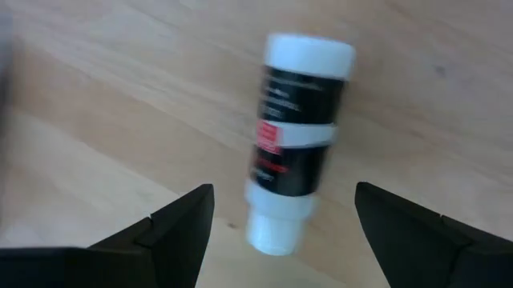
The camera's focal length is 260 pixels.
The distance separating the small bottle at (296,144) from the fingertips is 2.3 cm.
